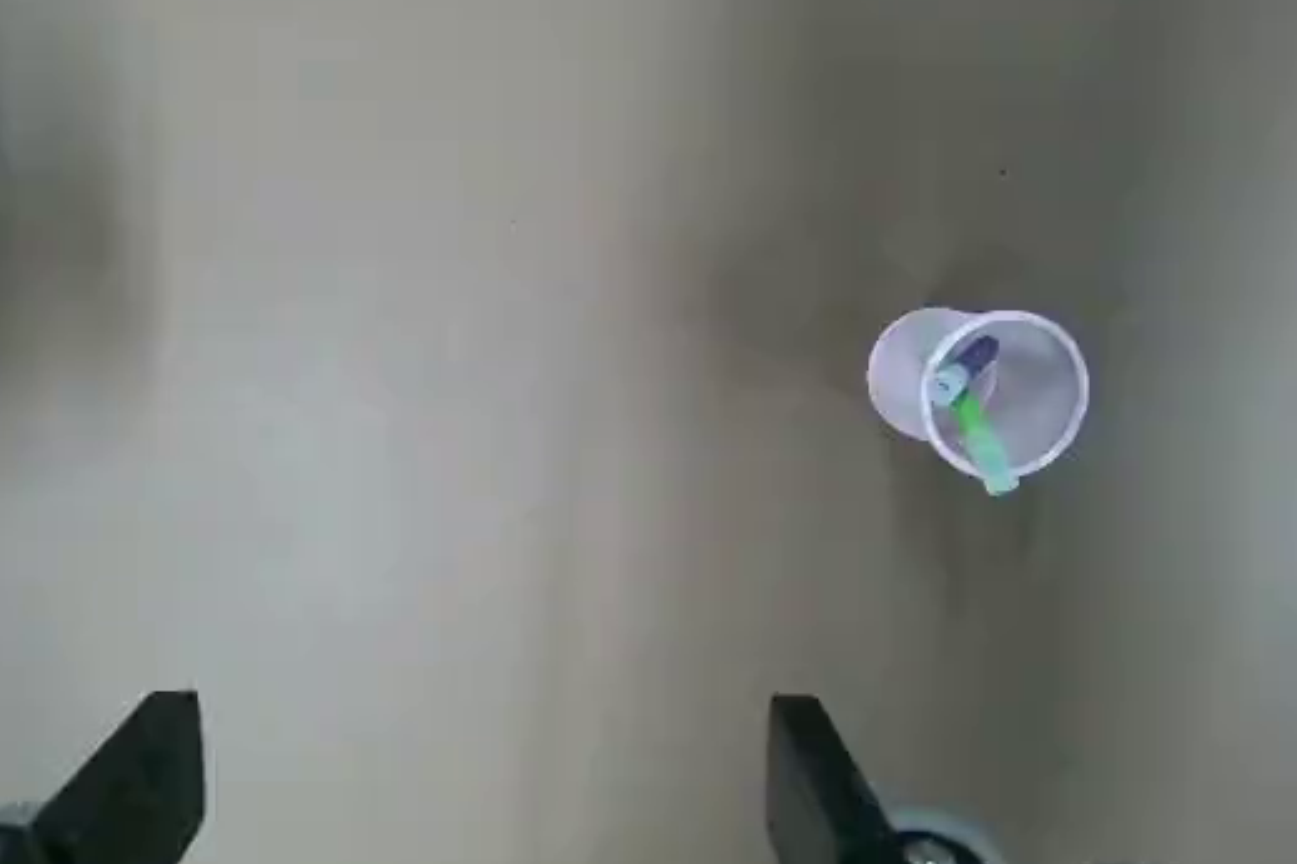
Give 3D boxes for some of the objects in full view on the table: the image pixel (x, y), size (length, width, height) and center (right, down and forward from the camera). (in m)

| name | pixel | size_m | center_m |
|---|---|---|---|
| white plastic cup | [1035, 396] | [0.097, 0.085, 0.091] | [0.180, -0.029, 0.584] |

